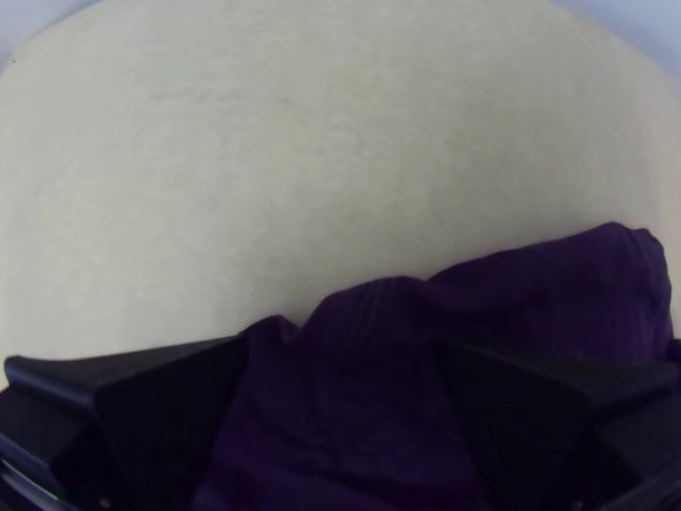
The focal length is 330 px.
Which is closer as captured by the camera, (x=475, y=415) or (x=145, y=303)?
(x=475, y=415)

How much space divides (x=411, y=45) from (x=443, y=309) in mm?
143

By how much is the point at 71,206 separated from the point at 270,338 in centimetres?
14.4

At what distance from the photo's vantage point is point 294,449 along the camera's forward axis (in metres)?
0.118

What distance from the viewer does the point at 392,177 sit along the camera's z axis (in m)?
0.143

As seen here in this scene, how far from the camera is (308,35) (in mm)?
153

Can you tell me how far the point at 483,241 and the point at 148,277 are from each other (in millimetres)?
158

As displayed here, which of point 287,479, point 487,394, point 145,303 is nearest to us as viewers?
point 487,394

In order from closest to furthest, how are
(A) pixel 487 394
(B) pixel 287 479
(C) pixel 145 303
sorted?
(A) pixel 487 394 → (B) pixel 287 479 → (C) pixel 145 303

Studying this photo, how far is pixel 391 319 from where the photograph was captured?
0.406ft

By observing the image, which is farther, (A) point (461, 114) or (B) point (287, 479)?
(A) point (461, 114)

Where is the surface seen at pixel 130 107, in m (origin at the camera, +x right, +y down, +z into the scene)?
(-0.122, -0.088, 0.148)

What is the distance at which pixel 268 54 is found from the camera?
152 millimetres

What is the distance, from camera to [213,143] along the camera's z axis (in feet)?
0.475

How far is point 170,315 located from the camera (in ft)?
0.443

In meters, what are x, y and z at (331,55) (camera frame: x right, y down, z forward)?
(-0.005, -0.107, 0.152)

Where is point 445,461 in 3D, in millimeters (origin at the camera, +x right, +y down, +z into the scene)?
(45, 88, 115)

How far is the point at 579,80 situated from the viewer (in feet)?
0.508

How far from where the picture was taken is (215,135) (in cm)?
14.5

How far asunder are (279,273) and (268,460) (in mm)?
82

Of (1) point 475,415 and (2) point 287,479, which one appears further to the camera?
(2) point 287,479

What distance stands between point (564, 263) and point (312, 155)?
128 millimetres

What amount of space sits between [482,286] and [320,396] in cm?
8.1
